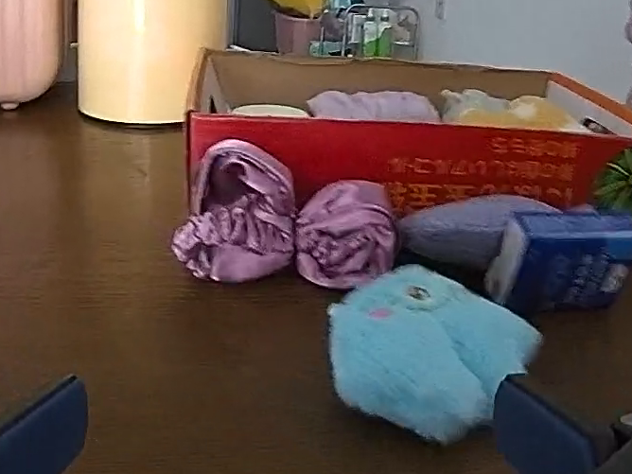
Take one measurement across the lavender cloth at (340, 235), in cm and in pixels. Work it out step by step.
Physical size ≈ 5.0 cm
Edges: (296, 235), (396, 235)
Size in the image = 396 - 296 = 100 px
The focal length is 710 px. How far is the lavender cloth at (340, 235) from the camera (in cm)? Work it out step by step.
Depth = focal length · physical size / size in the image = 710 · 5.0 / 100 = 35.5 cm
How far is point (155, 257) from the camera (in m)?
0.382
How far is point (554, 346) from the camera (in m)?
0.323
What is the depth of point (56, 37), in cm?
60.4
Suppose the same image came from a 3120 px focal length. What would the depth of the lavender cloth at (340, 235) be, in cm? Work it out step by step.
Depth = focal length · physical size / size in the image = 3120 · 5.0 / 100 = 156.0 cm
